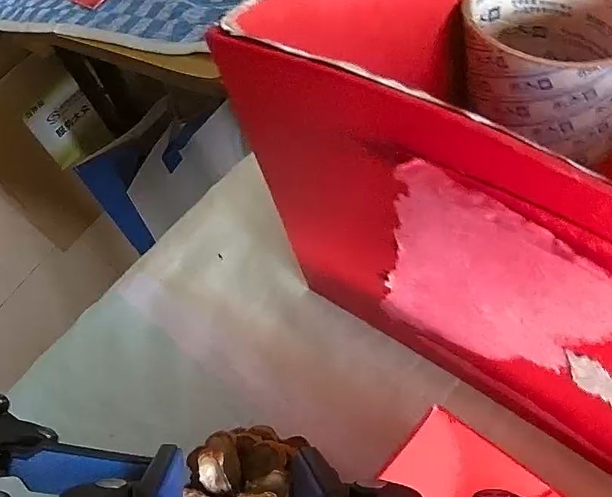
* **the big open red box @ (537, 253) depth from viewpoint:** 11.3 cm.
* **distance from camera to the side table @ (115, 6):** 47.1 cm.
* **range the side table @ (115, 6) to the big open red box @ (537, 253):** 47.9 cm.
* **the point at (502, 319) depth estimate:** 14.5 cm.
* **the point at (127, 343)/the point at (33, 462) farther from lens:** The point at (127, 343).
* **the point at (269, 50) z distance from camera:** 12.5 cm.
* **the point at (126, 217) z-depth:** 99.4 cm.
